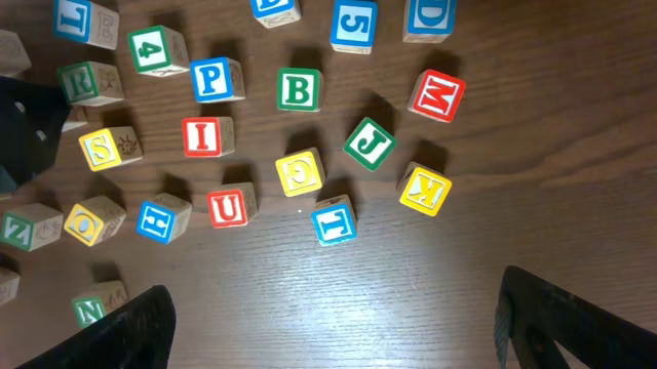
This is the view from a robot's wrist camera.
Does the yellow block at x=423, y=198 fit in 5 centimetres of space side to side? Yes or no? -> yes
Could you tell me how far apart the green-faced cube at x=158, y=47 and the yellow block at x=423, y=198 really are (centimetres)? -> 23.0
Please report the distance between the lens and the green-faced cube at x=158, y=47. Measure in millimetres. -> 249
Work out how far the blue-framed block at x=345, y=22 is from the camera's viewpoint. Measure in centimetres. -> 23.2
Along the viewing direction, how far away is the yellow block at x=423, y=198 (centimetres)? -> 25.1
